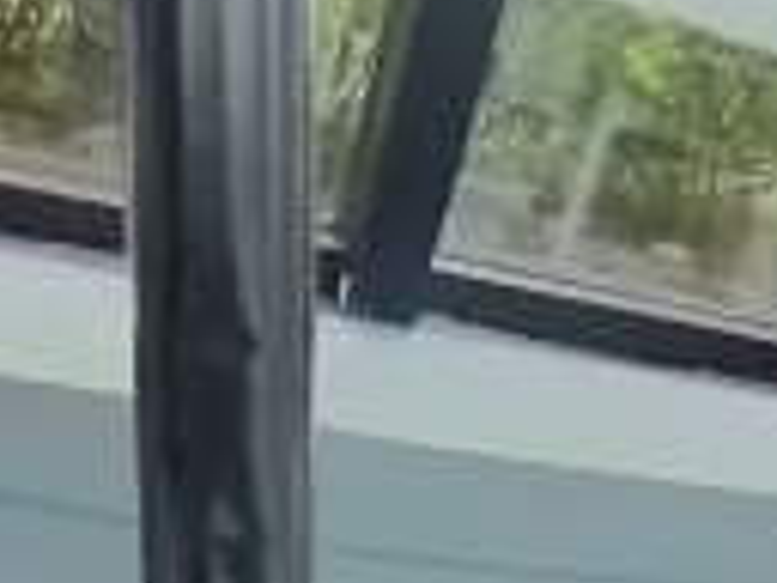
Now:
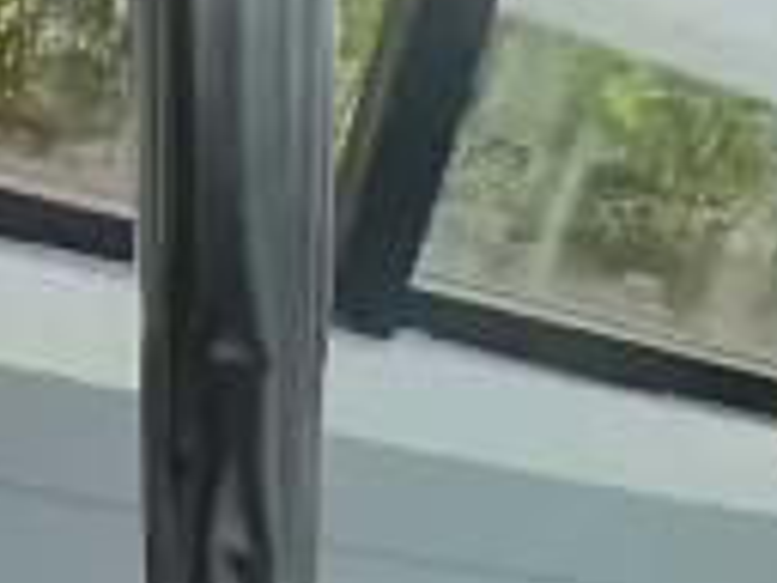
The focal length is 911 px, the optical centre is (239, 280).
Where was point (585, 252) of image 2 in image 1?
[611, 220]
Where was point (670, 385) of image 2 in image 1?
[704, 362]
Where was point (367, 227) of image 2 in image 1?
[386, 205]
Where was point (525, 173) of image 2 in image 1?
[545, 140]
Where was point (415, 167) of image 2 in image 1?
[434, 139]
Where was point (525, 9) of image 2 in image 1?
out of view
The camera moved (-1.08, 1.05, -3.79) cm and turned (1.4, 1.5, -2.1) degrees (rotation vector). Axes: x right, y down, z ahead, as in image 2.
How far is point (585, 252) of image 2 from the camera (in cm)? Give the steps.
Same point in image 1: (611, 220)
Lens distortion: too large to triangulate
Estimated depth: about 104.3 cm
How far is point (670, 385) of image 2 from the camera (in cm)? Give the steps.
Same point in image 1: (704, 362)
Lens distortion: too large to triangulate
Estimated depth: about 99.8 cm
